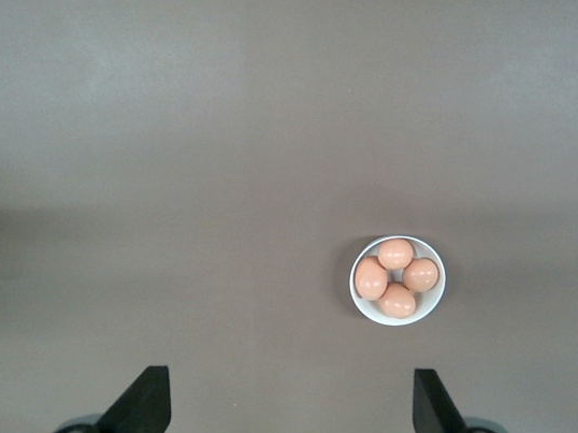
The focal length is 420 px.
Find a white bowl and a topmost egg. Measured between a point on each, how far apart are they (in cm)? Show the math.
White bowl: at (425, 300), depth ~ 52.9 cm
Topmost egg: at (395, 251), depth ~ 50.5 cm
Gap across the image ~ 7.6 cm
Depth gap = 52.9 - 50.5 = 2.4 cm
Straight-line distance = sqrt(gap across the image**2 + depth gap**2) = sqrt(7.6**2 + 2.4**2) = 8.0 cm
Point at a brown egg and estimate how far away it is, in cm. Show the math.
Position in the image: (421, 273)
Edge pixels: (409, 288), (433, 263)
Span in the image = sqrt((433 - 409)**2 + (288 - 263)**2) = 35 px
Real span ~ 4.2 cm
Depth = focal length * real span / span in the image = 420 * 4.2 / 35 = 50.4 cm
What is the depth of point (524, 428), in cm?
61.8
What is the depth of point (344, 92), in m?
0.506
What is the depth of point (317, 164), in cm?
52.6
